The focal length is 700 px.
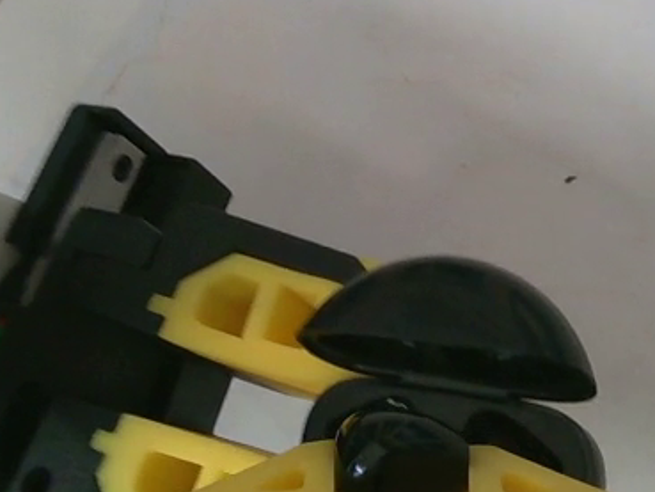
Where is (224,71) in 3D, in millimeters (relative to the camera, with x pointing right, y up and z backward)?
(-51, 87, -353)

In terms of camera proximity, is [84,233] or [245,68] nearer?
[84,233]

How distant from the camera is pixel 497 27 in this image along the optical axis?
0.269 m

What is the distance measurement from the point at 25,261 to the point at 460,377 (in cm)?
9.1

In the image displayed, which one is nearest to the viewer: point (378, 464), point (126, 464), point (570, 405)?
point (378, 464)

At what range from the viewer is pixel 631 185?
21.5 centimetres

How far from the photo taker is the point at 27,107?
445 mm

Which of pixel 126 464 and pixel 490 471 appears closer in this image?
pixel 490 471

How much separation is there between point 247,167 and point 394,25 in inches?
3.55

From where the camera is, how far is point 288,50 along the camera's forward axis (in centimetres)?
33.3

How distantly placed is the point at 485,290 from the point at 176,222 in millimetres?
63

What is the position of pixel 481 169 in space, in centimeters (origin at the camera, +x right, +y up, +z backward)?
(5.6, 2.8, -24.8)

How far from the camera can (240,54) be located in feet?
1.151

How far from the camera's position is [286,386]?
0.418 ft

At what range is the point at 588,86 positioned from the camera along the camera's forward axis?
237 mm

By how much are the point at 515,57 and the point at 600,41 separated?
0.105 feet

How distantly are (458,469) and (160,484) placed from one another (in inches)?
2.42

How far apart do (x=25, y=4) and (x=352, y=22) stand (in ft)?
0.978

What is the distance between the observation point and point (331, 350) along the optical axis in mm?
108

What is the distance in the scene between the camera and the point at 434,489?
0.081m

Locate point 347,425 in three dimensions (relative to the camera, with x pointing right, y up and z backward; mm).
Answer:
(3, -22, -86)

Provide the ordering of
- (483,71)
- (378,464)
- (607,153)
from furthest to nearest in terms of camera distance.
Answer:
(483,71) → (607,153) → (378,464)
